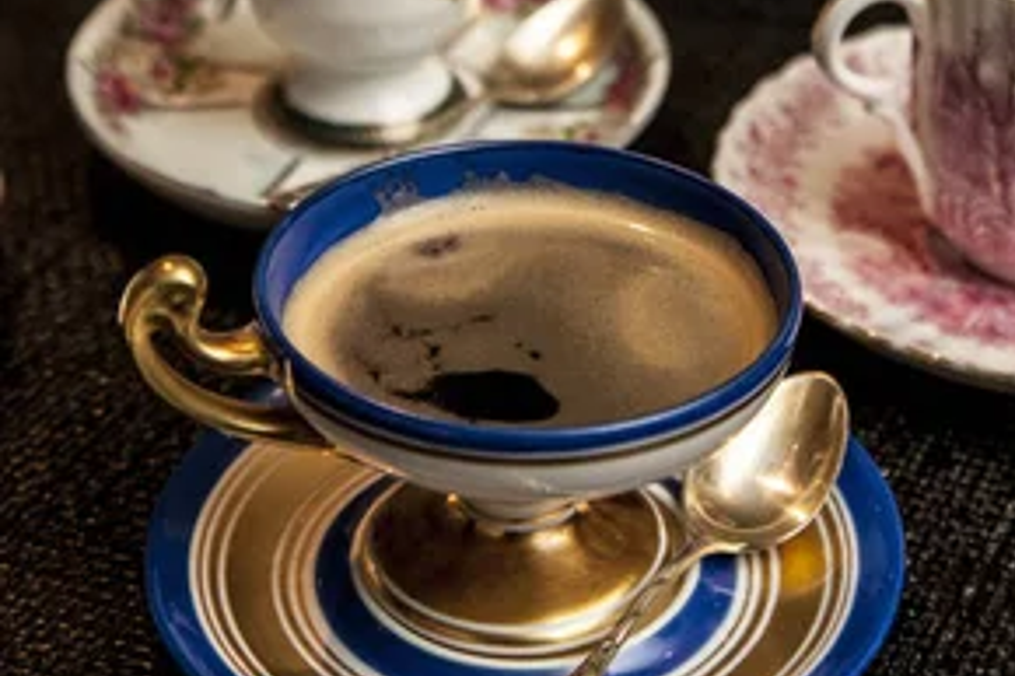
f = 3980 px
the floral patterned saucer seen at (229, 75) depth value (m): 0.820
